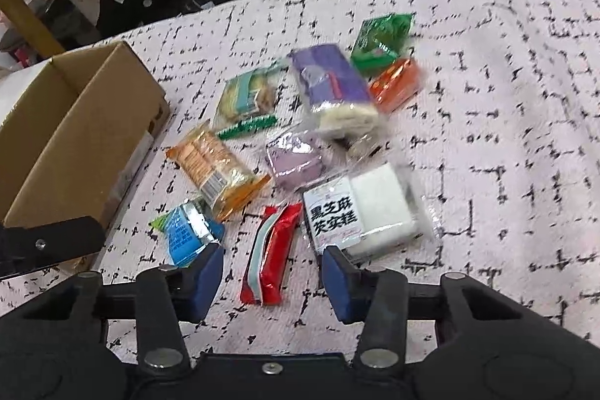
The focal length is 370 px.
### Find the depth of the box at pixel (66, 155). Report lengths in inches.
10.5in from the camera.

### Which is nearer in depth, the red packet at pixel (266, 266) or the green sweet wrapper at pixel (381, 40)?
It's the red packet.

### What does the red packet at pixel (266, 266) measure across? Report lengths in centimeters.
2.3cm or so.

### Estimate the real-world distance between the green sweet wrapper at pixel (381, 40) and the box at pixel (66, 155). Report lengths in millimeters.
They're about 269mm apart.

